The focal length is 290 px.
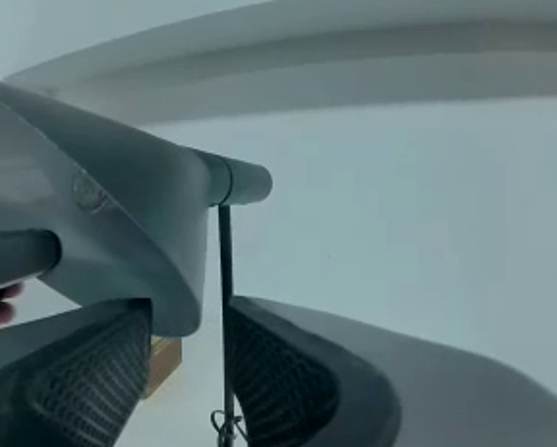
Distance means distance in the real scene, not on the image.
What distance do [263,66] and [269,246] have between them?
14.76 inches

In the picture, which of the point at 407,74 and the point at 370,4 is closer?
the point at 370,4

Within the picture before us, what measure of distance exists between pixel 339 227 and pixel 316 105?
243 mm

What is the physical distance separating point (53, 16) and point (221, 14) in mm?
433

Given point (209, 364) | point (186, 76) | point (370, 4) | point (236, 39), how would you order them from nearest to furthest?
point (370, 4)
point (236, 39)
point (186, 76)
point (209, 364)

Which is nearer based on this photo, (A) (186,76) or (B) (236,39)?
(B) (236,39)

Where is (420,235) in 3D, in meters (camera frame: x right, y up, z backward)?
(0.275, -0.029, -0.579)

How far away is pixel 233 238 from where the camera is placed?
2.027 ft

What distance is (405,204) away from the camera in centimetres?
57.3

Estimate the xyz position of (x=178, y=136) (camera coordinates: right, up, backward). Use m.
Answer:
(-0.217, 0.190, -0.601)

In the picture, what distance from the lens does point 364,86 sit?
547 millimetres

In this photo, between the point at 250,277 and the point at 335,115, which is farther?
the point at 250,277

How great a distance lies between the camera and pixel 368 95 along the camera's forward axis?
54.9cm

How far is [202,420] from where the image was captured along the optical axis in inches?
24.23

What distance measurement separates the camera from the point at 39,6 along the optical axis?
0.421 m

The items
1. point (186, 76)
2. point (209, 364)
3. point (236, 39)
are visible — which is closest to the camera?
point (236, 39)

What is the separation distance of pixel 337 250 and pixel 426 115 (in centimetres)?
31.3

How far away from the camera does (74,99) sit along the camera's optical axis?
61.4 cm

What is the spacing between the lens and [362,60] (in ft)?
1.766

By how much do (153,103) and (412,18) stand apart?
23.03 inches

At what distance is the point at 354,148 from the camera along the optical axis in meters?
0.567

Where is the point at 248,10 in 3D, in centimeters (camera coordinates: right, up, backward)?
(-3.3, 35.1, -40.8)

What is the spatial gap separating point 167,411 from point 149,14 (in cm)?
85.6
